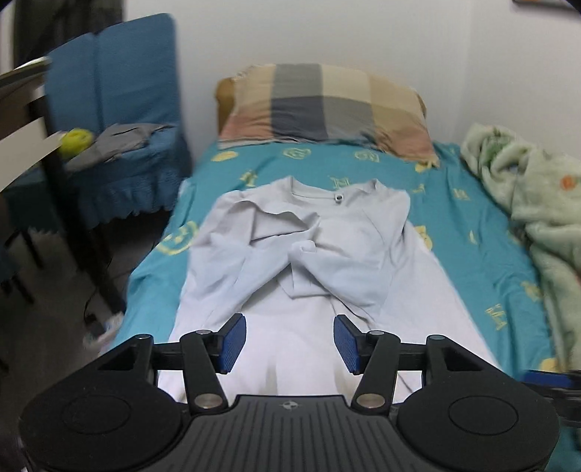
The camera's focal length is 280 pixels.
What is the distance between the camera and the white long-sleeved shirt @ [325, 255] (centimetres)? 30.6
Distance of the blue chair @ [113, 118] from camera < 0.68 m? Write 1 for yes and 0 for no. 0
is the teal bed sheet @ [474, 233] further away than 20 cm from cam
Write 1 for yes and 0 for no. 1
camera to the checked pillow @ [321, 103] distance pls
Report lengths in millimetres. 825
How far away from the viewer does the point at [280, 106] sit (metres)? 0.814
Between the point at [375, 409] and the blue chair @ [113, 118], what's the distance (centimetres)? 128.1
